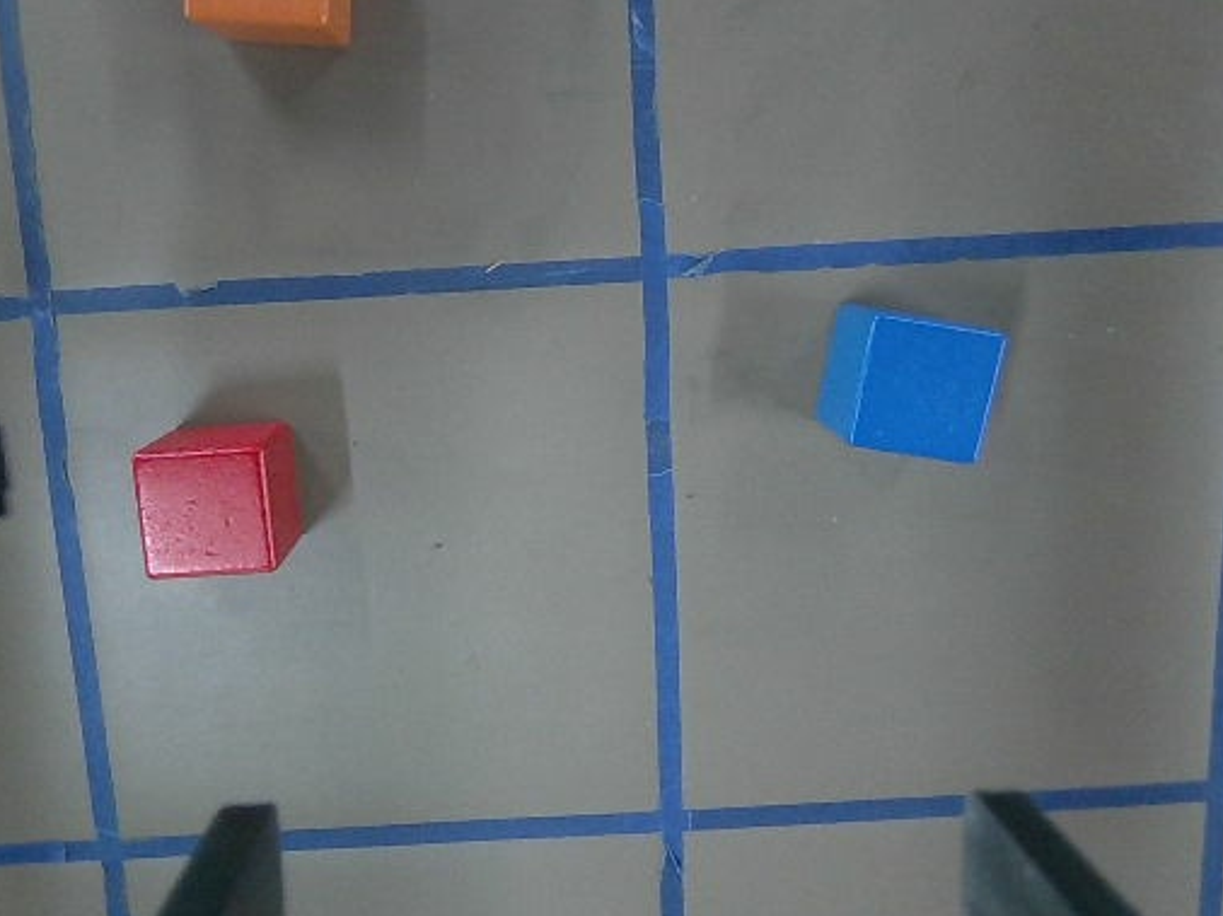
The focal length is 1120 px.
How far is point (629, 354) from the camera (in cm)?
44.8
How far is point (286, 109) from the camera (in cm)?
43.2
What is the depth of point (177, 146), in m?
0.435
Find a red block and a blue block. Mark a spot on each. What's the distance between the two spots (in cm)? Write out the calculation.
Red block: at (218, 496), depth ≈ 40.7 cm
Blue block: at (909, 383), depth ≈ 39.9 cm
Offset in the image plane ≈ 25.1 cm
Depth offset = 40.7 − 39.9 = 0.8 cm
Distance = √(offset in the image plane² + depth offset²) = √(25.1² + 0.8²) = 25.1 cm
